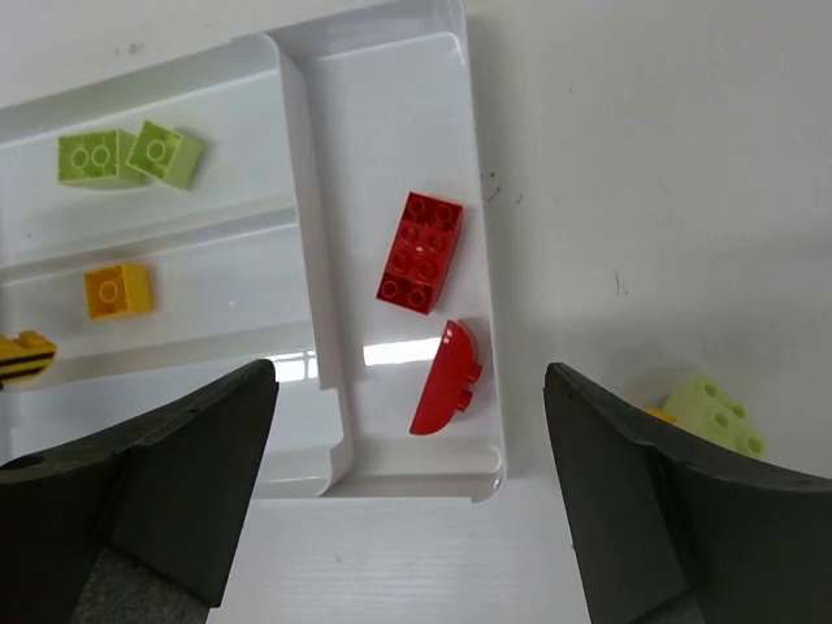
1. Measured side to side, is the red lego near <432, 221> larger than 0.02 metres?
Yes.
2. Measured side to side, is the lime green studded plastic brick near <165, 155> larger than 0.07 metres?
No.
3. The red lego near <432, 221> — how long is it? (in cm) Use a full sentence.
Tip to tip, the red lego near <432, 221> measures about 6.2 centimetres.
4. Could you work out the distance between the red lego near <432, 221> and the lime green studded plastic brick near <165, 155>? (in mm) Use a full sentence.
The segment joining the red lego near <432, 221> and the lime green studded plastic brick near <165, 155> has a length of 175 millimetres.
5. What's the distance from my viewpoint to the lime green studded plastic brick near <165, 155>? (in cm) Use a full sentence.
Along the camera's viewing axis, the lime green studded plastic brick near <165, 155> is 31.5 centimetres out.
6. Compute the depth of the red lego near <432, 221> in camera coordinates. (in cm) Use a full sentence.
Seen from the camera, the red lego near <432, 221> lies at a depth of 28.3 centimetres.
